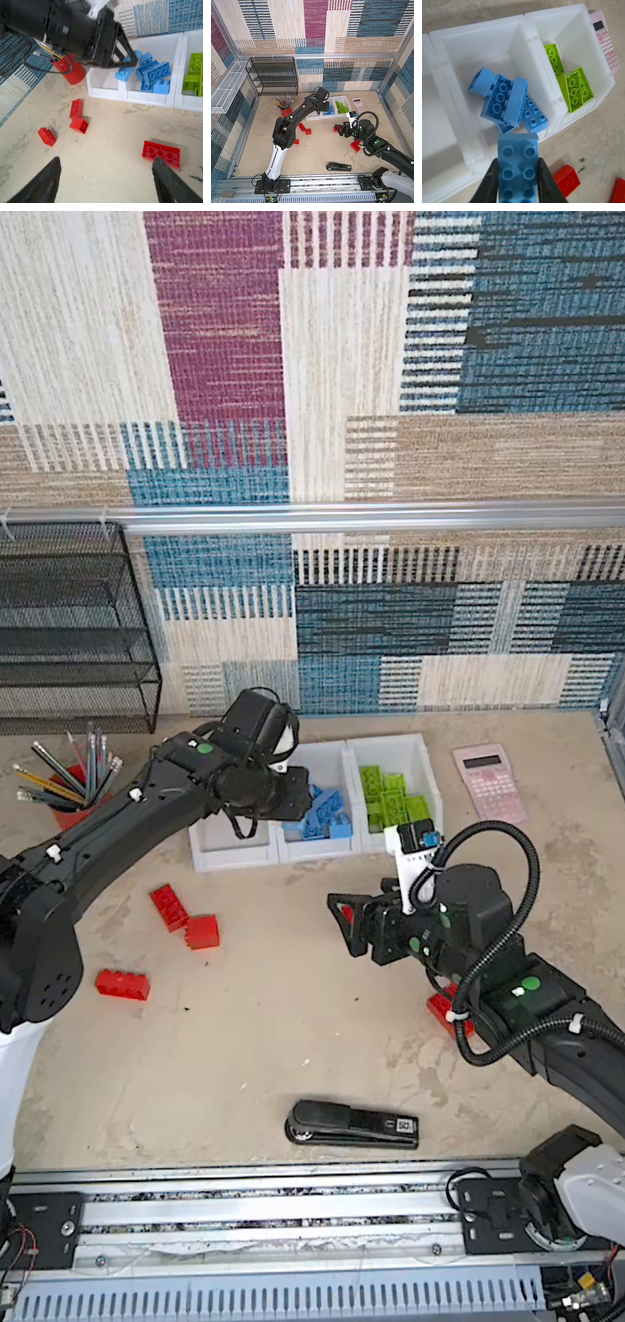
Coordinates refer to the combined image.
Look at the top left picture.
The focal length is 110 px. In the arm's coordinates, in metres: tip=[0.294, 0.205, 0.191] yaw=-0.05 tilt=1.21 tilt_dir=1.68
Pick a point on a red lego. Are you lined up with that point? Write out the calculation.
Red lego: at (161, 152)
Going straight down, the gripper lands at: (141, 187)
Offset right in the image ≈ 0.050 m
Offset up in the image ≈ 0.048 m
Image right, in the arm's axes = (cos(yaw), sin(yaw)) = (cos(-0.05), sin(-0.05)) = (0.999, -0.050)
Image up, in the arm's axes = (-sin(yaw), cos(yaw)) = (0.050, 0.999)
Move = offset right × image right + offset up × image up = 0.050 × (0.999, -0.050) + 0.048 × (0.050, 0.999) = (0.052, 0.045) m
New position = tip + move = (0.294, 0.205) + (0.052, 0.045) = (0.346, 0.250) m
Distance to move = √(0.052² + 0.045²) = 0.069 m
Lined up (within 0.02 m)? 0.069 ≥ 0.02, so no
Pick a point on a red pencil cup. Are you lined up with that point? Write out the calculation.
Red pencil cup: at (74, 73)
Going straight down, the gripper lands at: (141, 187)
Offset right in the image ≈ -0.189 m
Offset up in the image ≈ 0.352 m
Image right, in the arm's axes = (cos(yaw), sin(yaw)) = (cos(-0.05), sin(-0.05)) = (0.999, -0.050)
Image up, in the arm's axes = (-sin(yaw), cos(yaw)) = (0.050, 0.999)
Move = offset right × image right + offset up × image up = -0.189 × (0.999, -0.050) + 0.352 × (0.050, 0.999) = (-0.171, 0.361) m
New position = tip + move = (0.294, 0.205) + (-0.171, 0.361) = (0.123, 0.566) m
Distance to move = √((-0.171)² + 0.361²) = 0.399 m
Lined up (within 0.02 m)? 0.399 ≥ 0.02, so no
